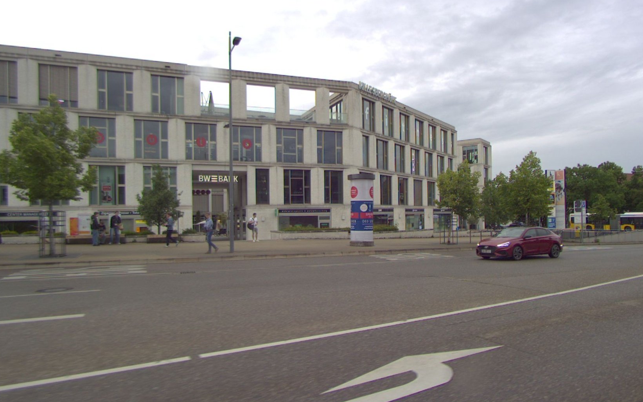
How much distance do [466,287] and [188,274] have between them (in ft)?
25.1

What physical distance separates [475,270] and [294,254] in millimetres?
8773

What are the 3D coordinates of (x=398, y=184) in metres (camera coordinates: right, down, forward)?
(11.34, -2.29, 56.37)

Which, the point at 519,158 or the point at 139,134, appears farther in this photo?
the point at 139,134

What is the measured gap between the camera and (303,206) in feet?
126

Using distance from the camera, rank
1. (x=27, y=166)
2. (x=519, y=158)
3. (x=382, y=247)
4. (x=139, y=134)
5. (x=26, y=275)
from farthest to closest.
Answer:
(x=139, y=134) → (x=519, y=158) → (x=382, y=247) → (x=27, y=166) → (x=26, y=275)

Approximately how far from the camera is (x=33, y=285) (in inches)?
369

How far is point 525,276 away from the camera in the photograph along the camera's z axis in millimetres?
9846

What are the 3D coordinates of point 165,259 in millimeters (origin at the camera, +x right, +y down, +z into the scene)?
(-6354, 2277, 15647)

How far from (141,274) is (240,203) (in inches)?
1156

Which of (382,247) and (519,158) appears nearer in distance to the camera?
(382,247)

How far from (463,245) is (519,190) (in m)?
8.58

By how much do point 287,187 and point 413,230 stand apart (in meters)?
13.1

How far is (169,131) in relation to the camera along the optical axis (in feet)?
114

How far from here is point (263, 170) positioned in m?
38.8

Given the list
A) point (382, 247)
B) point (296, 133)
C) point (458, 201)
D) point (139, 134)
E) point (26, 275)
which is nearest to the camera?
point (26, 275)

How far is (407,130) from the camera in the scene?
50.8 m

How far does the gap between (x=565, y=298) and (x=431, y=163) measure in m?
51.1

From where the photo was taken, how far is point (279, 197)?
124ft

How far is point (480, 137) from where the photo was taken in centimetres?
7409

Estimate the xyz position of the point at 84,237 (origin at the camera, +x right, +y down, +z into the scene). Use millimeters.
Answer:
(-13579, 2000, 22100)

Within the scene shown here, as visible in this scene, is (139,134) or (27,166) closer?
(27,166)

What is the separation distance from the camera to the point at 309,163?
3901 centimetres
